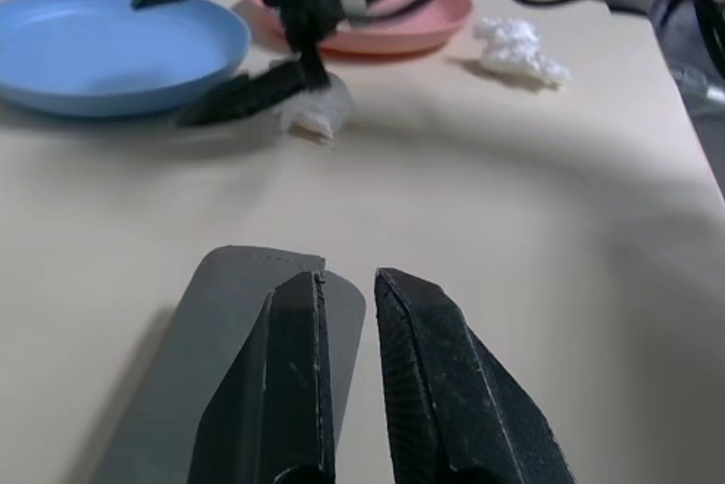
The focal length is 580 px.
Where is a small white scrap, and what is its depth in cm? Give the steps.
Location: (515, 54)
Edges: (516, 77), (530, 22)
Span in pixels = √((530 - 516)² + (77 - 22)²) = 57 px
True span ≈ 4.4 cm
Distance from the camera = focal length · true span / span in pixels = 580 · 4.4 / 57 = 44.8 cm
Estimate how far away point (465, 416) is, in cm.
6.2
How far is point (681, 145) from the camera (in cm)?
37.5
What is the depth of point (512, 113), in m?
0.39
